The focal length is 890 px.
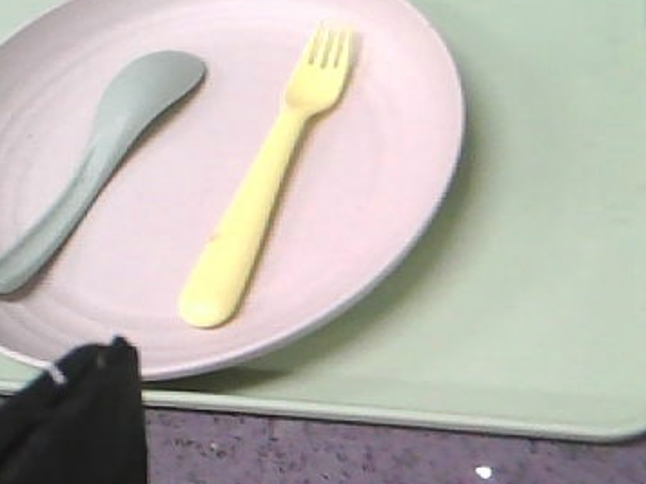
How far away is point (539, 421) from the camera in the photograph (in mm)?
289

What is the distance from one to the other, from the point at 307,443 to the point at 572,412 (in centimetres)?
8.9

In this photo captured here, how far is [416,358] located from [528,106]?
0.13m

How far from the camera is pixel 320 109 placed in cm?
39.2

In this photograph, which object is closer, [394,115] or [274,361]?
[274,361]

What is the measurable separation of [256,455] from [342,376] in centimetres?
3.9

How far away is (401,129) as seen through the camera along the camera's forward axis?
0.38 metres

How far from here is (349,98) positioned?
399 millimetres

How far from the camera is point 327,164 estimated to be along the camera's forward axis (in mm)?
379

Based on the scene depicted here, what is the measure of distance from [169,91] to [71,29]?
0.07 meters

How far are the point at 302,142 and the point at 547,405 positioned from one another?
156 millimetres

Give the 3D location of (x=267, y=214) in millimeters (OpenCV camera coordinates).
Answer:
(-22, -11, 362)

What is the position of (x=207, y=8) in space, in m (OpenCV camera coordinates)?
(-0.057, -0.116, 0.440)

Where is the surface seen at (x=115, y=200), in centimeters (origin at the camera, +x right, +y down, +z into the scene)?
(-8.7, -1.8, 38.5)

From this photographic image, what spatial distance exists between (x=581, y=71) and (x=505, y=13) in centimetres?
5.4

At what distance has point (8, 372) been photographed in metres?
0.34

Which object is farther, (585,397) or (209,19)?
(209,19)

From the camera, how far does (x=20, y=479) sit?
90 millimetres

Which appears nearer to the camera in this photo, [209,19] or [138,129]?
[138,129]

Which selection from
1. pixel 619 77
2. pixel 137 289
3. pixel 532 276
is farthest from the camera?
pixel 619 77

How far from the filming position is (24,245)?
1.223 ft

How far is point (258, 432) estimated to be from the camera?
1.043 feet

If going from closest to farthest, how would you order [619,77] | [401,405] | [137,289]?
[401,405] → [137,289] → [619,77]
